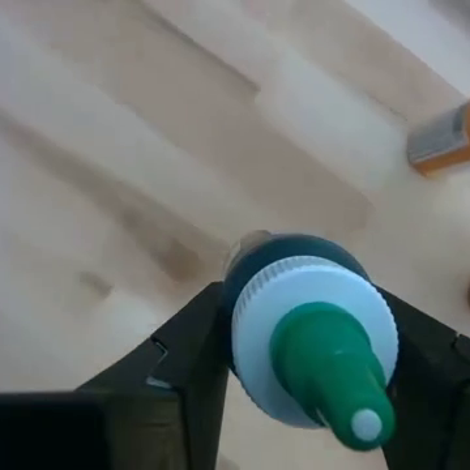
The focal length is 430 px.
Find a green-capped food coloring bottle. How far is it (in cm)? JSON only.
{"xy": [310, 341], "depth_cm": 6.9}
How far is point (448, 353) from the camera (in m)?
0.07
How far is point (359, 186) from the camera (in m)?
0.26
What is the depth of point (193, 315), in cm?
8.5
